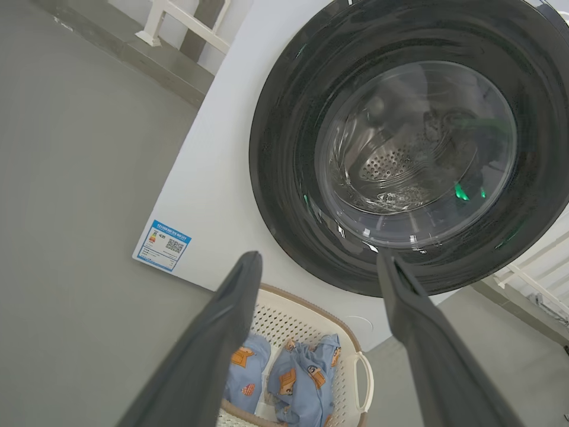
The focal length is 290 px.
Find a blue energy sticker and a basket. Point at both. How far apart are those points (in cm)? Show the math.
Blue energy sticker: pixel (166, 242), depth ≈ 49.4 cm
Basket: pixel (287, 318), depth ≈ 56.8 cm
Offset across the image ≈ 25.2 cm
Depth offset = 56.8 - 49.4 = 7.4 cm
Total distance = √(offset across the image² + depth offset²) = √(25.2² + 7.4²) = 26.3 cm
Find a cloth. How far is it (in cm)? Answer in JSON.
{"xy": [300, 381], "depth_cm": 49.2}
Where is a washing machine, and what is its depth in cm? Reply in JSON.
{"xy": [408, 128], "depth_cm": 44.4}
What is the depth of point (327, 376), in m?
0.513
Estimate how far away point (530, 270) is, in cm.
172.4
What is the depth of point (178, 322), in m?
0.509
